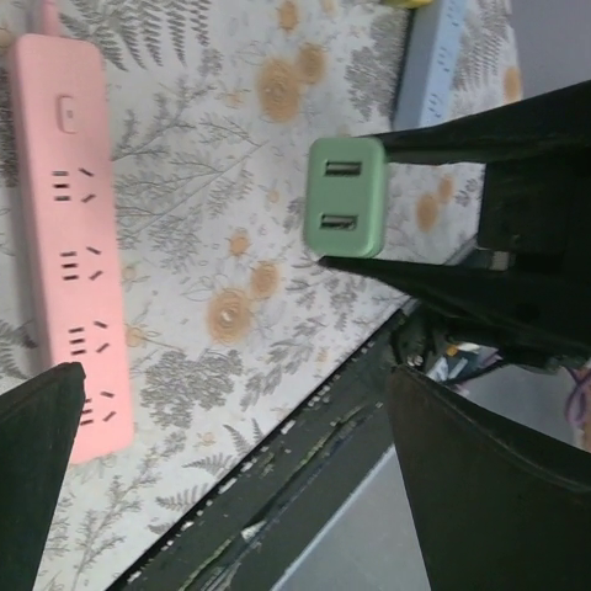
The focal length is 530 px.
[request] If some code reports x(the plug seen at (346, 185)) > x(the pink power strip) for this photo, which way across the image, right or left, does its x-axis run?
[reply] Right
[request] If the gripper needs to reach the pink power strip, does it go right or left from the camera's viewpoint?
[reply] Left
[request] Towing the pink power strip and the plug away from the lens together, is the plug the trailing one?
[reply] Yes
